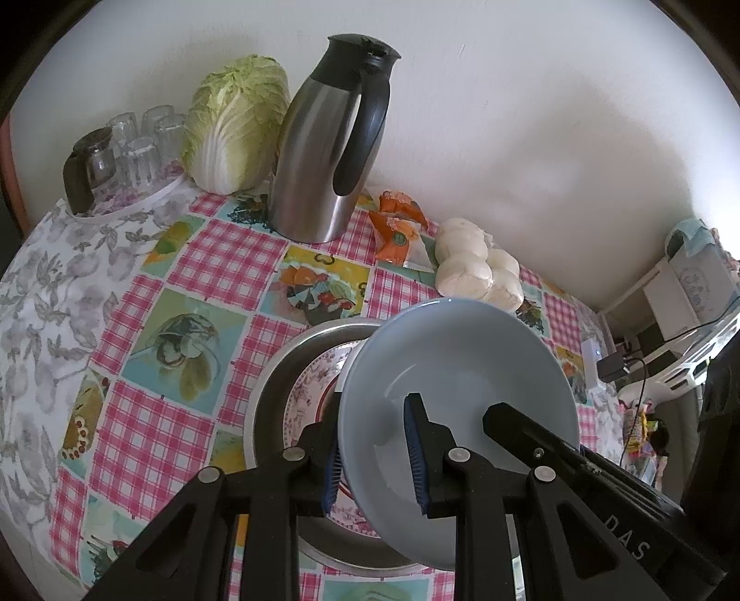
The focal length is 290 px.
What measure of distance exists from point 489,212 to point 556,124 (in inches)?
9.46

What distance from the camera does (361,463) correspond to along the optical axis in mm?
97

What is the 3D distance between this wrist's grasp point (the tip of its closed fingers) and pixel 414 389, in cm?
2.2

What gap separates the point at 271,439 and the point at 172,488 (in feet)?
0.417

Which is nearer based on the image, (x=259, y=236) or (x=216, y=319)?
(x=216, y=319)

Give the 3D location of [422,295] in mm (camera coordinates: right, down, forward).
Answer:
(68, -42, 398)

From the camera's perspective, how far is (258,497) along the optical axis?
0.060 m

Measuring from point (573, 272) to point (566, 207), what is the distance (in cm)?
20.6

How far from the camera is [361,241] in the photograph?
0.417 metres

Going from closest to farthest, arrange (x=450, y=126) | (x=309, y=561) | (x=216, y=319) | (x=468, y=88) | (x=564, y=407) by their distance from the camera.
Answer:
(x=564, y=407) → (x=309, y=561) → (x=216, y=319) → (x=468, y=88) → (x=450, y=126)

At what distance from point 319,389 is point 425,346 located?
0.139 metres

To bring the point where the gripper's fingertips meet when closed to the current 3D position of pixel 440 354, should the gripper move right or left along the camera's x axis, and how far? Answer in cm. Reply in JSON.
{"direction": "right", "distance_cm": 3.4}

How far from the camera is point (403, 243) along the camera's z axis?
0.381 metres

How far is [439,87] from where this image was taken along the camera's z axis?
0.326 meters

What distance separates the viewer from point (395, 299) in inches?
14.82

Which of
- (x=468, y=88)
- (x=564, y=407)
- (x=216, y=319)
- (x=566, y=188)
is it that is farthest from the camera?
(x=566, y=188)

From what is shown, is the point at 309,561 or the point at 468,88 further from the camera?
the point at 468,88

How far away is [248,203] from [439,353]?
15.07 inches

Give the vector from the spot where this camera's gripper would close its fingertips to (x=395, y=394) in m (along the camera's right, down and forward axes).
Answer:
(0.010, -0.001, 0.003)

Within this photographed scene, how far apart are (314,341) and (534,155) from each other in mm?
497

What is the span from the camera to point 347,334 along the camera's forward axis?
0.267 m

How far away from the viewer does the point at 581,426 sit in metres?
0.398

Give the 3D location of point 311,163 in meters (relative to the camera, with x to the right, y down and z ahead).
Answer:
(-0.072, -0.184, 0.281)

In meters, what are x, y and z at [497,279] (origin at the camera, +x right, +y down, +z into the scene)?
(0.180, -0.066, 0.383)

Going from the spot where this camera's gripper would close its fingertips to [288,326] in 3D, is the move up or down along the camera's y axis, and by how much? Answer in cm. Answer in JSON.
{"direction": "up", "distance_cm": 3.3}

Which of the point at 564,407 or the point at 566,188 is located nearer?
the point at 564,407

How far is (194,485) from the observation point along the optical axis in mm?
61
